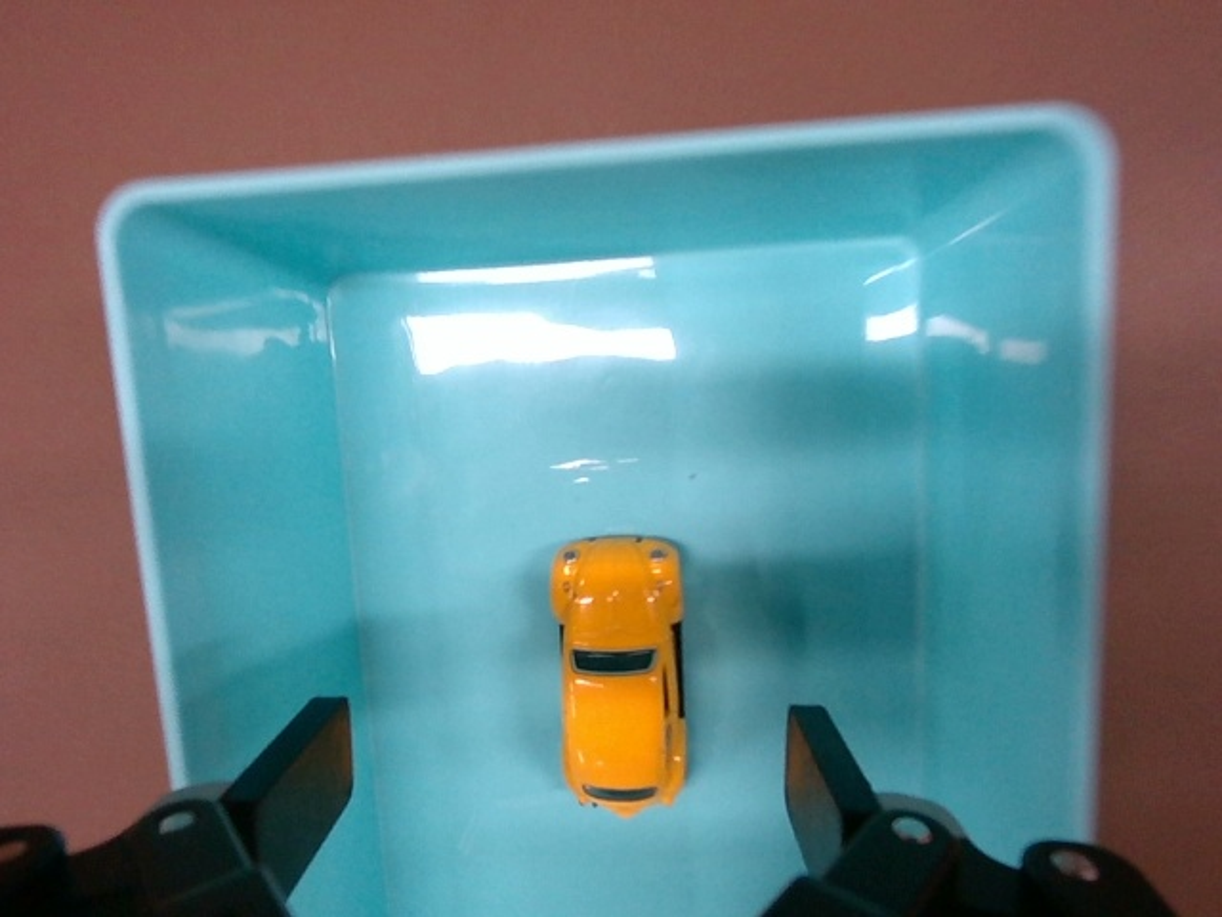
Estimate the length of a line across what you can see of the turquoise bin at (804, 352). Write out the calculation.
Physical size ~ 24.8 cm
Opposite edges: (143, 574), (1104, 491)
Apparent size = sqrt((1104 - 143)**2 + (574 - 491)**2) = 965 px
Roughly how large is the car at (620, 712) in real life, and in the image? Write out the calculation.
Physical size ~ 9.9 cm
Opposite edges: (615, 537), (623, 813)
Apparent size = sqrt((623 - 615)**2 + (813 - 537)**2) = 276 px
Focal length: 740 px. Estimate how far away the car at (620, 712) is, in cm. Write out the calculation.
Depth = focal length * physical size / apparent size = 740 * 9.9 / 276 = 26.5 cm
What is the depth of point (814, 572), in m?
0.28
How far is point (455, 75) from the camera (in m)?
0.27
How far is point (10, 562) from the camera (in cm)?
30.6
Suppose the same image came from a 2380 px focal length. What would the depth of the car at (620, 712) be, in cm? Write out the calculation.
Depth = focal length * physical size / apparent size = 2380 * 9.9 / 276 = 85.4 cm
